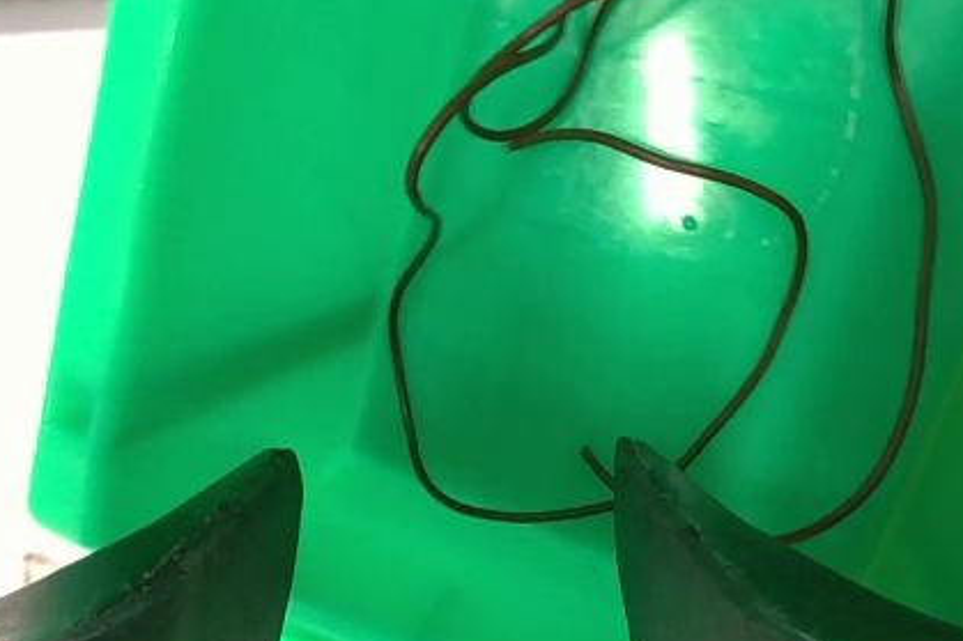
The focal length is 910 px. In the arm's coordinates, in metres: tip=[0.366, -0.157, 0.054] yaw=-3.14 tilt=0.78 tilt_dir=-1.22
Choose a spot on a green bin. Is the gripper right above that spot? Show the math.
Green bin: pixel (210, 253)
Spot straight below the gripper: (513, 425)
Offset right in the image ≈ -0.033 m
Offset up in the image ≈ 0.035 m
Image right, in the arm's axes = (cos(yaw), sin(yaw)) = (cos(-3.14), sin(-3.14)) = (-1.000, -0.002)
Image up, in the arm's axes = (-sin(yaw), cos(yaw)) = (0.002, -1.000)
Move = offset right × image right + offset up × image up = -0.033 × (-1.000, -0.002) + 0.035 × (0.002, -1.000) = (0.033, -0.035) m
Goal = tip + move = (0.366, -0.157) + (0.033, -0.035) = (0.399, -0.192) m
Distance to move = √(0.033² + (-0.035)²) = 0.048 m
Lined up (within 0.02 m)? 0.048 ≥ 0.02, so no
